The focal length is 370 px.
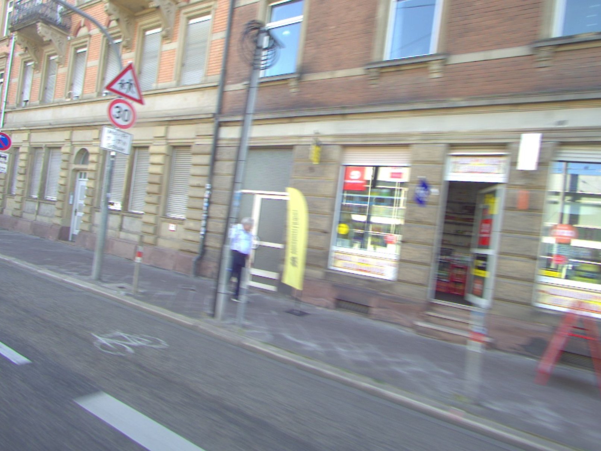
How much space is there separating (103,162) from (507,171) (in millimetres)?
12109

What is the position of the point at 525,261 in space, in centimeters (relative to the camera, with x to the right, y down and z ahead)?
(360, 56, 586)

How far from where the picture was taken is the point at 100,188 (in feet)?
41.5

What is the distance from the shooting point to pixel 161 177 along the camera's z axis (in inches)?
425

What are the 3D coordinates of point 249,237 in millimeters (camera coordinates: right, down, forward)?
(-1011, 236, 7346)

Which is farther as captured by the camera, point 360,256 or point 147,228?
point 147,228

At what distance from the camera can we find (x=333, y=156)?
784 cm

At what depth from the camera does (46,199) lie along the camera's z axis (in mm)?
14790

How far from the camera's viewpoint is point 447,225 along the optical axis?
11.2m

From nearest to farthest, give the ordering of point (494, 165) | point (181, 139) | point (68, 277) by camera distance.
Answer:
1. point (494, 165)
2. point (68, 277)
3. point (181, 139)

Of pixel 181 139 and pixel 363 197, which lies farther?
pixel 181 139

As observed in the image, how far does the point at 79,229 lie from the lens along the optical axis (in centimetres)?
1311

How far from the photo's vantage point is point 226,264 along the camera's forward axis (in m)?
5.75

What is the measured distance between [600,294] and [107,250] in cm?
1230

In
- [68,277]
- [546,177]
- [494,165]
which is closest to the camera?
[546,177]

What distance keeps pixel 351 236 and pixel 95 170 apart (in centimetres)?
946

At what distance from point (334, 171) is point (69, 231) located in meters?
11.0

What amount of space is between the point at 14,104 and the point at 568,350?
68.7 ft

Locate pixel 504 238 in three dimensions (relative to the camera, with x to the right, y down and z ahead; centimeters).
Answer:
(336, 21, 604)

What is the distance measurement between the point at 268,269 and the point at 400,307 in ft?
10.8

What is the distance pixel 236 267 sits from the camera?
717 cm

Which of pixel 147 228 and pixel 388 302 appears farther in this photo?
pixel 147 228

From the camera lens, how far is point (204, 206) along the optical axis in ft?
31.4
